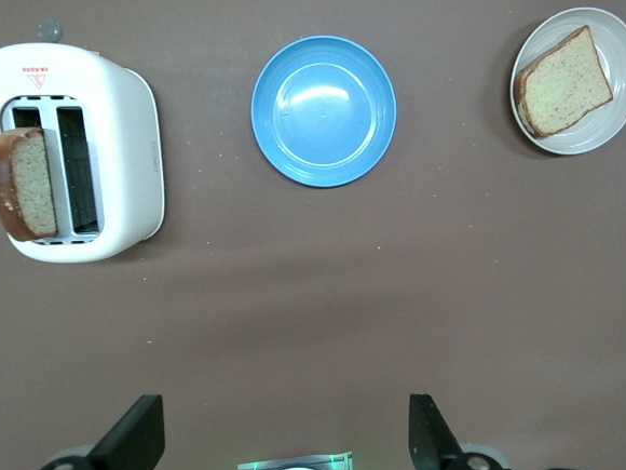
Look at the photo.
Report the depth value at the surface at 437,289.
Roughly 26.2 inches.
Find the depth of the surface at 153,438.
Roughly 5.5 inches.
From the camera's point of view, is the surface at 337,280 more than 60 inches away? (yes/no)
No.
Please give distance of the surface at 153,438 from the surface at 337,280.
Roughly 20.3 inches.
